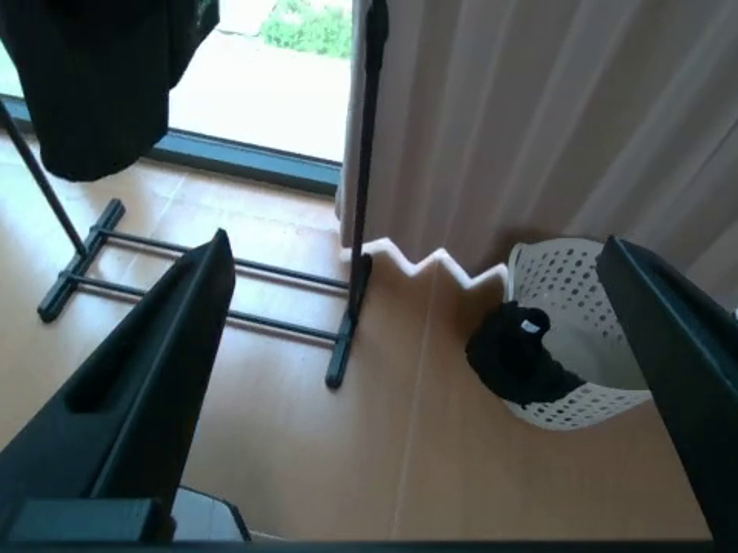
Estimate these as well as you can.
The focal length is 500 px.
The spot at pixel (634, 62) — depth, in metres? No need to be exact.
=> The spot at pixel (634, 62) appears at a camera distance of 0.84 m.
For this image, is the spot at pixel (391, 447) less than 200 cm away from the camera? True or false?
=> True.
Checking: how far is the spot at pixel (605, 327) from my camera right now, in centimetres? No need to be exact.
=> The distance between the lens and the spot at pixel (605, 327) is 126 cm.
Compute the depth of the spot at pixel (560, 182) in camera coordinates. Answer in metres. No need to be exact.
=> The distance from the camera to the spot at pixel (560, 182) is 1.09 m.
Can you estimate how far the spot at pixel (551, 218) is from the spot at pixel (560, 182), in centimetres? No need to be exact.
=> The distance from the spot at pixel (560, 182) to the spot at pixel (551, 218) is 10 cm.
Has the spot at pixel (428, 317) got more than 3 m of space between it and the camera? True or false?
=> False.
